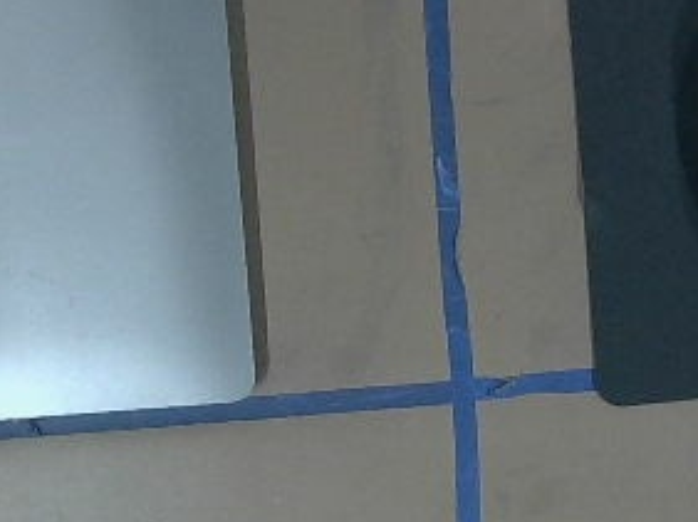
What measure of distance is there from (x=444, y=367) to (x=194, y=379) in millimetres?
107

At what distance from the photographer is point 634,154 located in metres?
0.492

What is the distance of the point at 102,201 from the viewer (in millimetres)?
479

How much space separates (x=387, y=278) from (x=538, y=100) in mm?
98

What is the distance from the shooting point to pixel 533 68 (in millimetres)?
490

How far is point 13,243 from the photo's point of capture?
0.477m

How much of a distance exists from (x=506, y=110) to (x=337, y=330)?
0.383ft

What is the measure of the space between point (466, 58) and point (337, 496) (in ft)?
0.634

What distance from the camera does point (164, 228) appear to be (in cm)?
47.9

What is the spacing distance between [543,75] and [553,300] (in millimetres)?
95

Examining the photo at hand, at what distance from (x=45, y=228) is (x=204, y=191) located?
2.64 inches

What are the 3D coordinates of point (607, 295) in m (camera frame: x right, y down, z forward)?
(0.111, 0.015, 0.492)

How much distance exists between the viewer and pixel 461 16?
1.604ft

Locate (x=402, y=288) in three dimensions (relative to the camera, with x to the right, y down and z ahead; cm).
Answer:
(2.3, 1.2, 48.8)

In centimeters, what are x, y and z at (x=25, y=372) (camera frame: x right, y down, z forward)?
(-13.5, 4.7, 47.7)

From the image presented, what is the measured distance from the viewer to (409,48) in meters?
0.488

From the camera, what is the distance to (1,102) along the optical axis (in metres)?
0.477

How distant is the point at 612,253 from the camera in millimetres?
492
